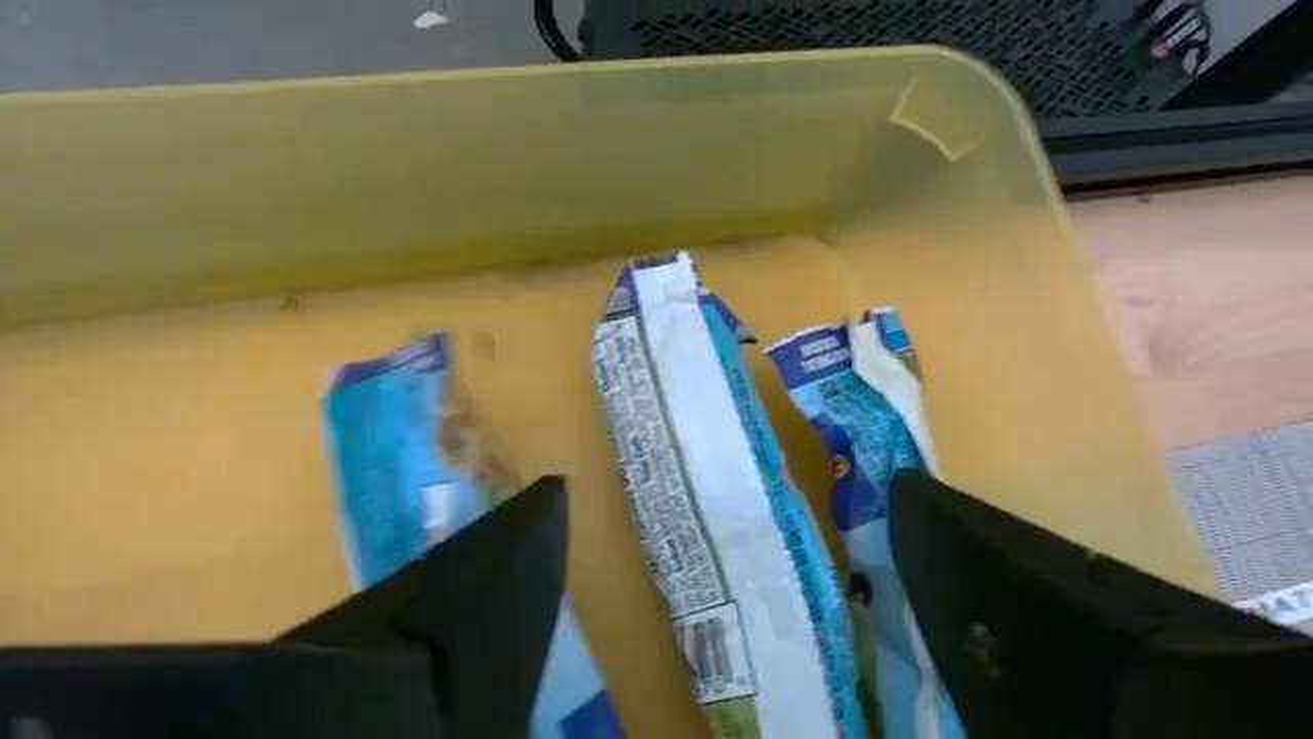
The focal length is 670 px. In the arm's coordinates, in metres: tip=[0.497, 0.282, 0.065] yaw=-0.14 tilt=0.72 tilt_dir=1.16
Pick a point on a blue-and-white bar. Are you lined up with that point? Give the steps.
Blue-and-white bar: at (698, 493)
Where the gripper would land if lowered vertically: (675, 517)
Gap right in the image: about 0.004 m
Gap up in the image: about 0.005 m
Image right, in the arm's axes = (cos(yaw), sin(yaw)) = (cos(-0.14), sin(-0.14)) = (0.990, -0.140)
Image up, in the arm's axes = (-sin(yaw), cos(yaw)) = (0.140, 0.990)
Move = gap right * image right + gap up * image up = 0.004 * (0.990, -0.140) + 0.005 * (0.140, 0.990) = (0.005, 0.004) m
Goal = tip + move = (0.497, 0.282) + (0.005, 0.004) = (0.502, 0.286) m
Length of the move = sqrt(0.005^2 + 0.004^2) = 0.006 m
Lined up (within 0.02 m)? 0.006 < 0.02, so yes
